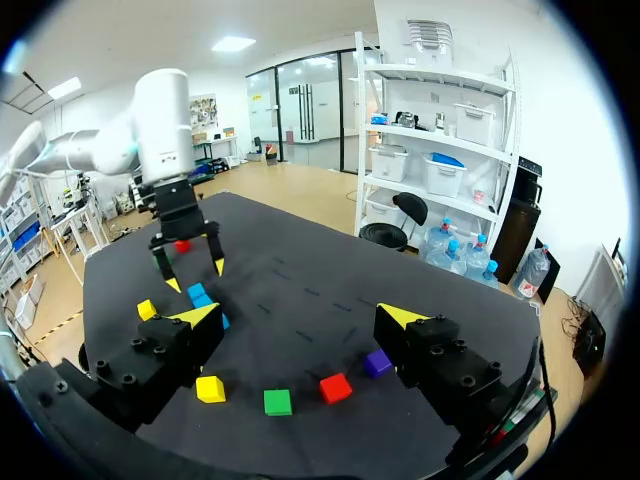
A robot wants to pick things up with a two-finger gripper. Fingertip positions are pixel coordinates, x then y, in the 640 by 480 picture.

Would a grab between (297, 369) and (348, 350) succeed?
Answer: No

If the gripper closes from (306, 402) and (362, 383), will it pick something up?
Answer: Yes

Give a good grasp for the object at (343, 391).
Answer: [[314, 399], [352, 383]]

